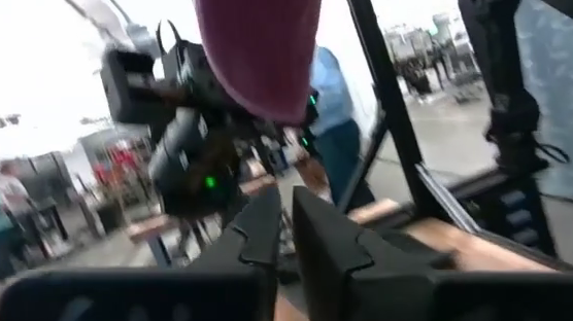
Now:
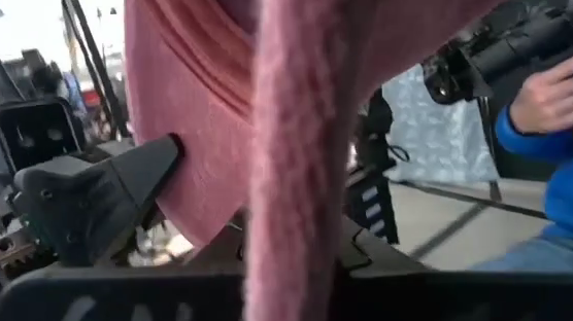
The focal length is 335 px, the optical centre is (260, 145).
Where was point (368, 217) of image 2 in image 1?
[512, 222]
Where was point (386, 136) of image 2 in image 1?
[534, 133]
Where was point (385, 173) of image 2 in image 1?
[535, 175]
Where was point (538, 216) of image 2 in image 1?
out of view
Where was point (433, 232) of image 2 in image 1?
out of view
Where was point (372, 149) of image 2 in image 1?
[515, 150]
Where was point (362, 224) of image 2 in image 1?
[502, 230]
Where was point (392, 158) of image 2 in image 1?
[543, 159]
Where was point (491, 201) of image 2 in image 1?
out of view
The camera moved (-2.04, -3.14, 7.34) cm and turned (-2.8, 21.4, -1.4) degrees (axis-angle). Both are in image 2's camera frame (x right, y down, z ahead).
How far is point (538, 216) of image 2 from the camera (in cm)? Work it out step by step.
Match in image 1: out of view, so can't triangulate
Depth ~ 183.6 cm
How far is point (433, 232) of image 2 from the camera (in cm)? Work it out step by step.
Match in image 1: out of view, so can't triangulate
Depth ~ 197.0 cm
